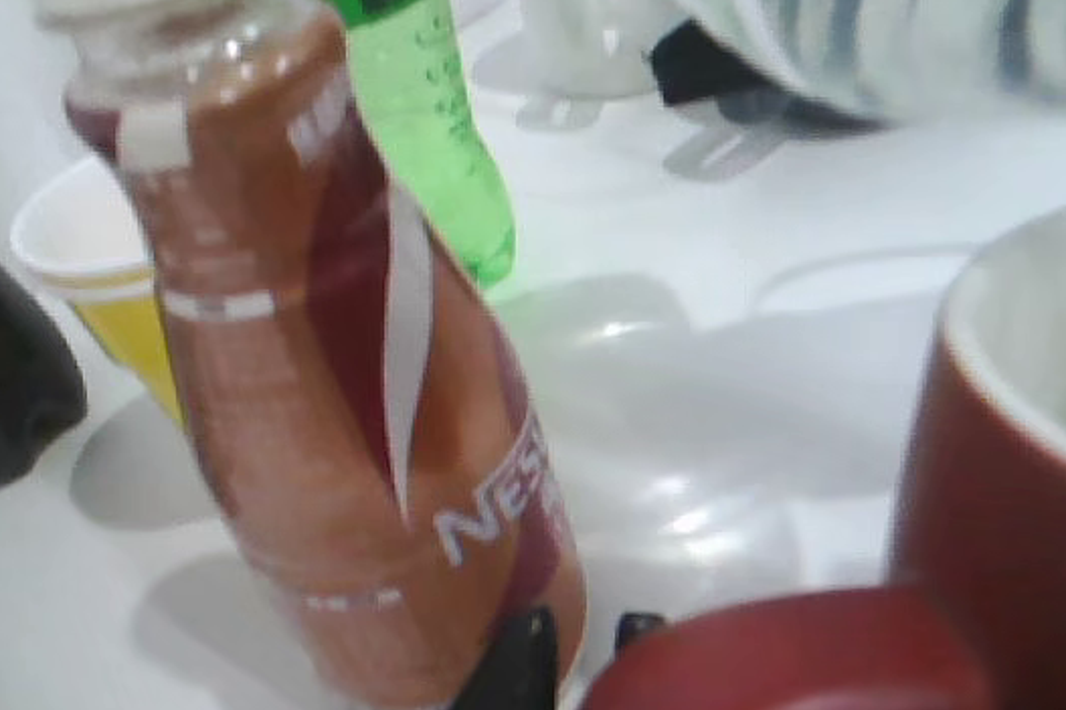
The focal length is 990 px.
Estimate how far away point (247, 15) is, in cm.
12.0
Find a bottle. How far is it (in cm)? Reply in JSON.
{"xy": [365, 431], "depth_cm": 14.5}
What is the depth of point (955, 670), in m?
0.07
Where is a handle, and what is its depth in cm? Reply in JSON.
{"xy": [743, 692], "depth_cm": 7.2}
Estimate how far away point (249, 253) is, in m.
0.13
